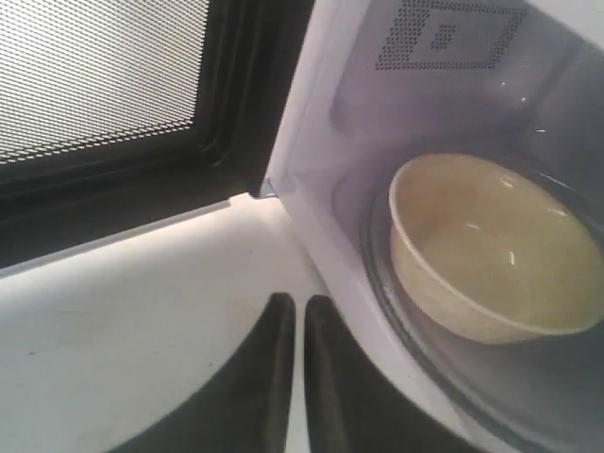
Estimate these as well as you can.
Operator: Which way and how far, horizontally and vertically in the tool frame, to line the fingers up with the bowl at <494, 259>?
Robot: right 12.6 centimeters / down 6.4 centimeters
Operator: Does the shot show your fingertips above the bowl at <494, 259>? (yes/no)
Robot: no
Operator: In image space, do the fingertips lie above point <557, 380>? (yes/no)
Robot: yes
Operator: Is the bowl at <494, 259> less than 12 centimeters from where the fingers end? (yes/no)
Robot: no
